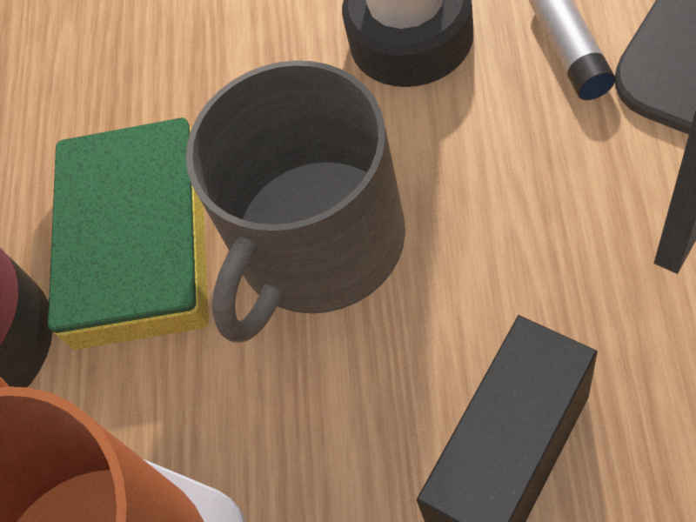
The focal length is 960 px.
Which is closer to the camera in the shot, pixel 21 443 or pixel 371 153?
pixel 21 443

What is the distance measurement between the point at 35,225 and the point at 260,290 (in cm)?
14.4

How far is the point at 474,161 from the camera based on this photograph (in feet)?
1.656

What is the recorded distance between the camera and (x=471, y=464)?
14.69 inches

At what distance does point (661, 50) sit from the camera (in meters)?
0.506

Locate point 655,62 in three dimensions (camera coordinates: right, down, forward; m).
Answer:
(0.161, -0.104, 0.503)

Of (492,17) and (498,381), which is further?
(492,17)

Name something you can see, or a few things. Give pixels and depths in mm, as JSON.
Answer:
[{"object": "mug", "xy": [291, 173], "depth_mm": 514}, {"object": "sponge", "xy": [126, 237], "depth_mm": 482}]

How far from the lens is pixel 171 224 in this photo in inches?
18.97

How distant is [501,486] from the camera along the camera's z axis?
36.8 centimetres

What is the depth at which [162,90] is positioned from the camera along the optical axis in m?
0.559

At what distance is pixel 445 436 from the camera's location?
44.0 cm

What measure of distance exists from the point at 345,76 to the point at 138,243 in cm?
13.5

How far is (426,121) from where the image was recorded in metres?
0.521

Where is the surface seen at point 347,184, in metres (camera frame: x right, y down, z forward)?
(0.000, -0.040, 0.506)

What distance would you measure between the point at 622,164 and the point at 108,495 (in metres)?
0.295

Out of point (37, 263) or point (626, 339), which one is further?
point (37, 263)

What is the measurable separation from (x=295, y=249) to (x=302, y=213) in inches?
3.37
